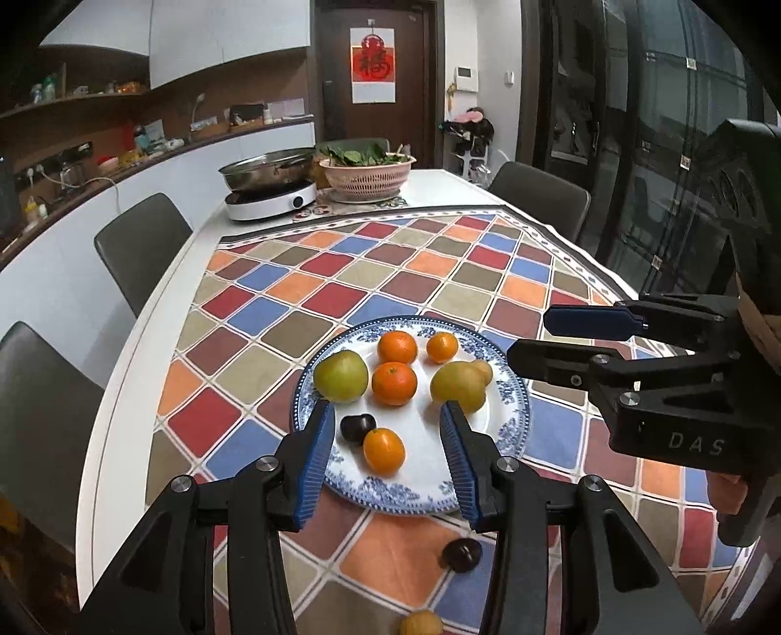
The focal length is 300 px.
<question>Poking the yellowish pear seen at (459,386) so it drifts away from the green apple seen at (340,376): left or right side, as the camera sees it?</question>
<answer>left</answer>
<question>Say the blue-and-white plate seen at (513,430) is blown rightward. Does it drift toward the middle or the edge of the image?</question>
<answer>the edge</answer>
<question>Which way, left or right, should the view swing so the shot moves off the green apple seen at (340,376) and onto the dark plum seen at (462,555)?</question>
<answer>right</answer>
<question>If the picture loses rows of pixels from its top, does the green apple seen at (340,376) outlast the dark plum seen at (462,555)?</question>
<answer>no</answer>
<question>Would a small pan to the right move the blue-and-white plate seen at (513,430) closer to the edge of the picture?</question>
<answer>no</answer>
